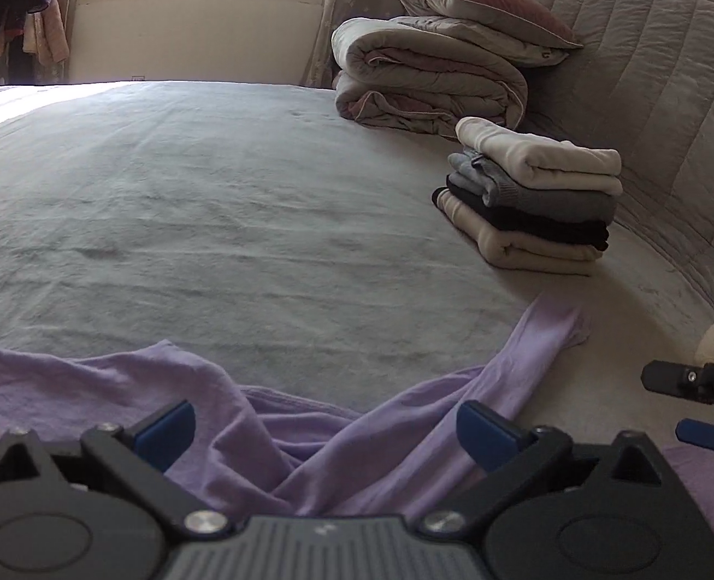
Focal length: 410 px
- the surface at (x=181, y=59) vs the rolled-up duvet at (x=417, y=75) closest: the rolled-up duvet at (x=417, y=75)
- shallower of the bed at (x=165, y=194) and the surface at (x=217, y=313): the surface at (x=217, y=313)
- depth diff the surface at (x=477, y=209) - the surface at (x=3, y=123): -0.19 metres
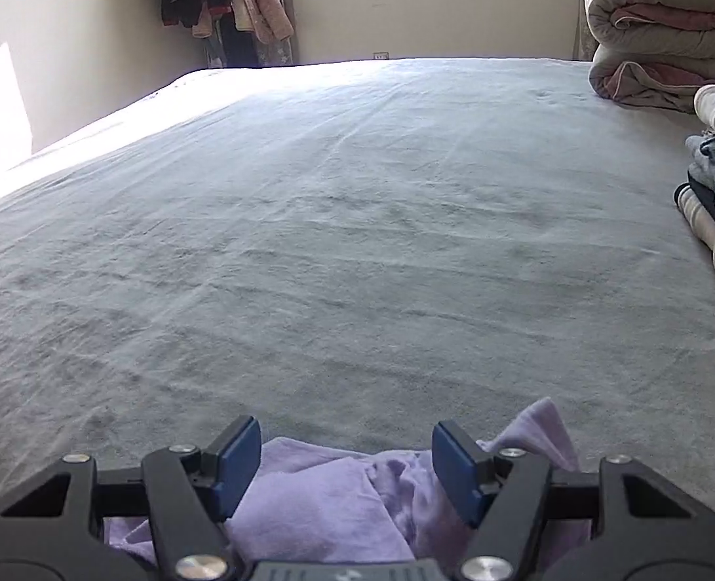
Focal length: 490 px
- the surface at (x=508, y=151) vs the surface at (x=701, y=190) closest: the surface at (x=701, y=190)
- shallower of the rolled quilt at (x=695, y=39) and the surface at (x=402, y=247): the surface at (x=402, y=247)
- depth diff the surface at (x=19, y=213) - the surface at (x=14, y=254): 0.16 metres
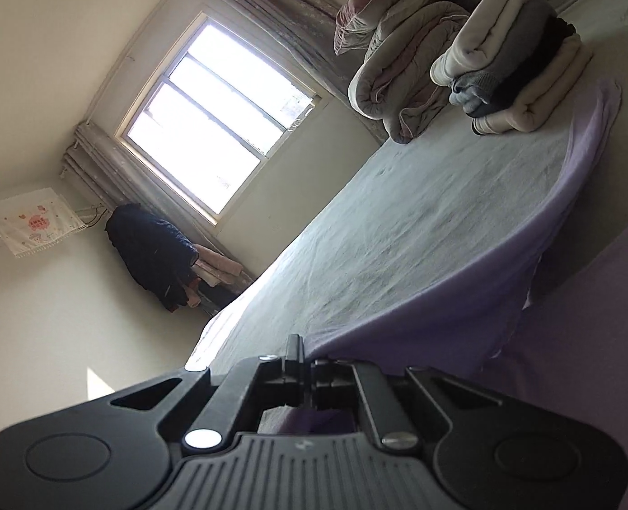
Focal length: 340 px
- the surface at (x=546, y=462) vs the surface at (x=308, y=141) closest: the surface at (x=546, y=462)
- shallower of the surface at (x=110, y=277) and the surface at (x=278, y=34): the surface at (x=278, y=34)
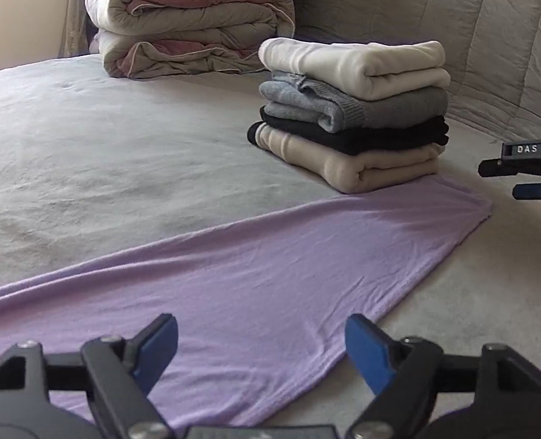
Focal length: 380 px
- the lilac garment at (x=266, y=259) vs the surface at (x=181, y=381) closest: the surface at (x=181, y=381)
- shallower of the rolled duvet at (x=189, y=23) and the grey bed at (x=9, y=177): the grey bed
